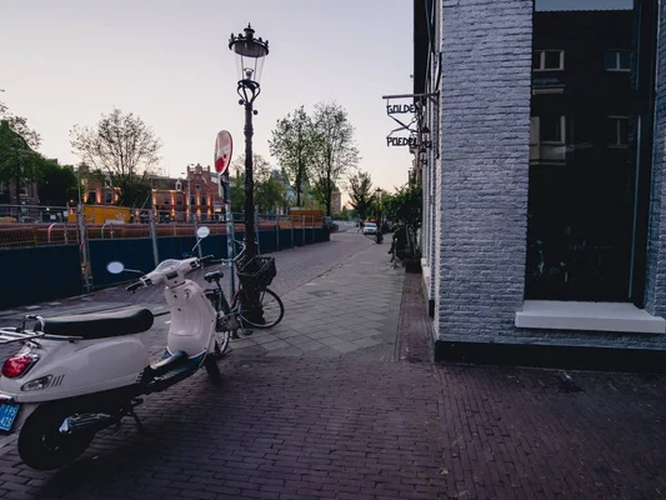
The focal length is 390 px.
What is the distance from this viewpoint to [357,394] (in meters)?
4.08

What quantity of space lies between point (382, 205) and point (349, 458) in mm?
12477

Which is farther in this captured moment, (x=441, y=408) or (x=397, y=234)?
(x=397, y=234)

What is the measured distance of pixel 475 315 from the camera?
4625 mm

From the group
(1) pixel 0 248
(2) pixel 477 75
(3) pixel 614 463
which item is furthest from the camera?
(1) pixel 0 248

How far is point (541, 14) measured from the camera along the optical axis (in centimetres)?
467

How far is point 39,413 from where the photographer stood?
9.24 feet

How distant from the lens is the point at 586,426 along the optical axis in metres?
3.30

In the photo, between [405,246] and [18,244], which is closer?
[18,244]

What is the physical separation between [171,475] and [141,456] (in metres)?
0.40

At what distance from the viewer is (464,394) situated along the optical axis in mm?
3987

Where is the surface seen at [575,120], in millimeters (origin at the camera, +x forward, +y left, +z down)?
(4626, -2930, -1561)

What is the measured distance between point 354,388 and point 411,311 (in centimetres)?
349

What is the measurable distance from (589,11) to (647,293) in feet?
11.3

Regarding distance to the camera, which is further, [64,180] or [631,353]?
[64,180]

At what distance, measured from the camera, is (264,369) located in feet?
15.8

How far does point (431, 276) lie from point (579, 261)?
2.76 metres

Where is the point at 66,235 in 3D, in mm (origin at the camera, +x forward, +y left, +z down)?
(9059, 5930, -320)

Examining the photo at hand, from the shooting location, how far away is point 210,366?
4.42 metres

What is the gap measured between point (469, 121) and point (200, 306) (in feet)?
12.0

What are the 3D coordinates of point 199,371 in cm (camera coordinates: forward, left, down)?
(483, 161, 147)

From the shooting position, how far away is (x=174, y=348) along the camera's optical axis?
4.18 metres

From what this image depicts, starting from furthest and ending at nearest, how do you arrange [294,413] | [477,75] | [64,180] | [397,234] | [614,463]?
[64,180]
[397,234]
[477,75]
[294,413]
[614,463]
